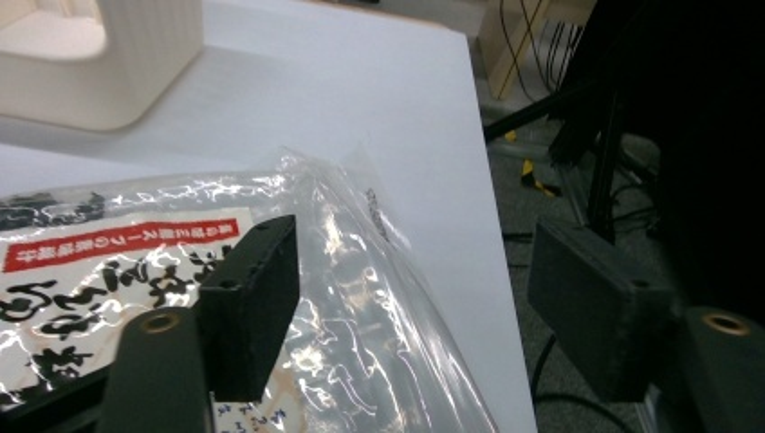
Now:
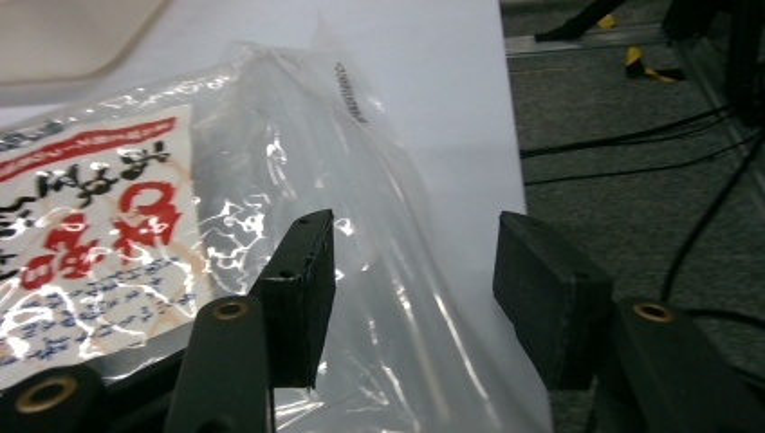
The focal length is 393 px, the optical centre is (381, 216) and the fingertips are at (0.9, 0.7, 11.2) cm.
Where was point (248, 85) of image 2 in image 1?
[300, 199]
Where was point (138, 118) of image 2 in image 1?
[198, 213]
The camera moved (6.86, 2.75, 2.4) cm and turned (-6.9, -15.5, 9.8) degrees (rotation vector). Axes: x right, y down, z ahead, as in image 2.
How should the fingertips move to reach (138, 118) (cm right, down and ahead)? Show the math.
Match in image 1: (198, 213)
Lens distortion: small
Corrected for the turn = (198, 213) rotated by (6.9, 15.5, -9.8) degrees = (313, 188)
Shift in x = 313 - 138 = 175 px
Pixels from centre = 313 - 381 = -68 px
Depth = (focal length · move right - pixels from centre · move ahead) / shift = (393 · 6.86 - (-68) · 2.4) / 175 = (2695.98 - (-163.2)) / 175 = 2859.18 / 175 = 16.3 cm
Right of the camera = (x - centre x) · depth / focal length = (138 - 381) · 16.3 / 393 = -10.1 cm
Down from the camera = (y - centre y) · depth / focal length = (118 - 216) · 16.3 / 393 = -4.1 cm
From the fingertips = (right, down, depth) - fingertips = (-10.1, -4.1, 16.3) - (0.9, 0.7, 11.2) = (-11.0, -4.8, 5.1) cm
Is that point where the fingertips would close? no
